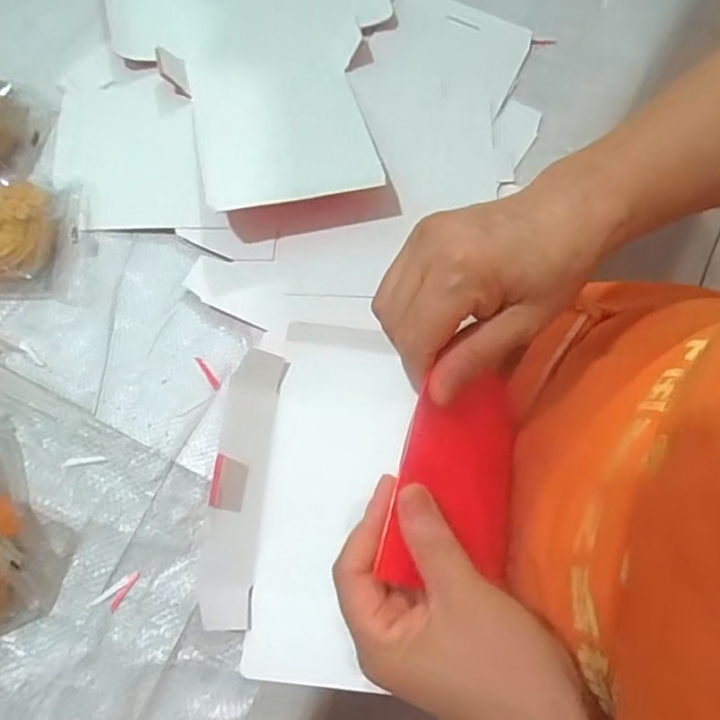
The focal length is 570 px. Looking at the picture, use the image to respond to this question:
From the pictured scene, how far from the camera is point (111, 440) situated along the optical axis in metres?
0.388

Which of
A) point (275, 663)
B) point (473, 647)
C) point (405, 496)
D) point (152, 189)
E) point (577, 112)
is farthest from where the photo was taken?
point (577, 112)

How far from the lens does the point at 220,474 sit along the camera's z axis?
0.363 m

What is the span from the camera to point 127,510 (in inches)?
14.80

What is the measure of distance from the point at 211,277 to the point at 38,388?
0.475 ft

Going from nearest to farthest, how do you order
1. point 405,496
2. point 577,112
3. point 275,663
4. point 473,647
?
point 473,647 → point 405,496 → point 275,663 → point 577,112

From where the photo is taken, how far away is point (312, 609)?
35.9cm

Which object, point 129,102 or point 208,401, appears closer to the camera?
point 208,401

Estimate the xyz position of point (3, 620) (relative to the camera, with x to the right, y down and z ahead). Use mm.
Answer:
(-220, 161, 339)

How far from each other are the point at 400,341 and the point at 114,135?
32.7 cm

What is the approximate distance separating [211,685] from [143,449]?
15.9 cm

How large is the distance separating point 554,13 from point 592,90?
82 millimetres

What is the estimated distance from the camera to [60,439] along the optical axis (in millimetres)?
389

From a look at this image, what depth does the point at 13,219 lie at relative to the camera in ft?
1.331

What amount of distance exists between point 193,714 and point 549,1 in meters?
0.631

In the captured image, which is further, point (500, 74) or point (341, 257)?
point (500, 74)

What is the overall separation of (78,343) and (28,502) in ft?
0.377

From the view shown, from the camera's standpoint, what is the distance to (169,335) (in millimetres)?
414

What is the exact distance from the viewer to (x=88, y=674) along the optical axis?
1.128 feet

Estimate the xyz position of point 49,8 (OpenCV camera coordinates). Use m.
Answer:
(-0.263, -0.296, 0.500)

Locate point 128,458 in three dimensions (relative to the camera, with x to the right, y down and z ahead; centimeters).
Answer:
(-15.9, 6.9, 38.6)

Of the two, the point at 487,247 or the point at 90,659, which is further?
the point at 90,659

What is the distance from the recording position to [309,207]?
0.414 metres
